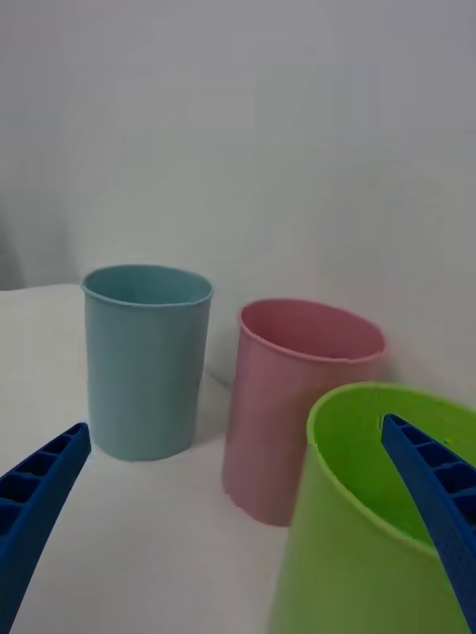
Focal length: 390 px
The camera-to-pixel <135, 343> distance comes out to 438 mm.
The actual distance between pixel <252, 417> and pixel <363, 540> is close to 216 mm.
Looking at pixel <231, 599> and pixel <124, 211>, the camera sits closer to pixel <231, 599>.
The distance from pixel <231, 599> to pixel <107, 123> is 865 mm.
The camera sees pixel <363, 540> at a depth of 200 mm.
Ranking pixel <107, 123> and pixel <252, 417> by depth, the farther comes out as pixel <107, 123>.
